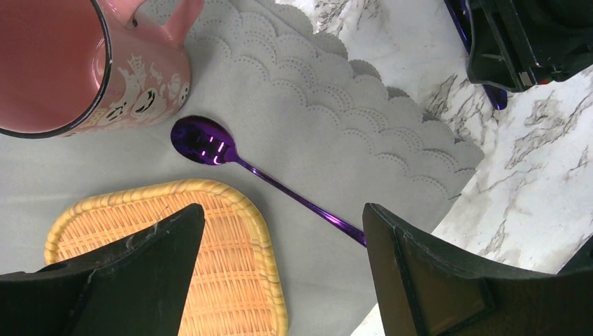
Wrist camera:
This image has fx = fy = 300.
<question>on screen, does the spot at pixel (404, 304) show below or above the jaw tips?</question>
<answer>below</answer>
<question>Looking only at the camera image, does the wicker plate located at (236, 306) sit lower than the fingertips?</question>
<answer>yes</answer>
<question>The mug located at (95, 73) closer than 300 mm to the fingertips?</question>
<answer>yes</answer>
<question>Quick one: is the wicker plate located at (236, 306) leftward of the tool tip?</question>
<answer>yes</answer>
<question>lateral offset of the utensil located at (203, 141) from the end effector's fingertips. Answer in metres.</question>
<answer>0.069 m left</answer>
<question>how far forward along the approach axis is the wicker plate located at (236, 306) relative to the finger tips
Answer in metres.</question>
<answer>0.006 m</answer>
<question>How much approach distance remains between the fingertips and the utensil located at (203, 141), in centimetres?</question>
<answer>9.3 cm</answer>
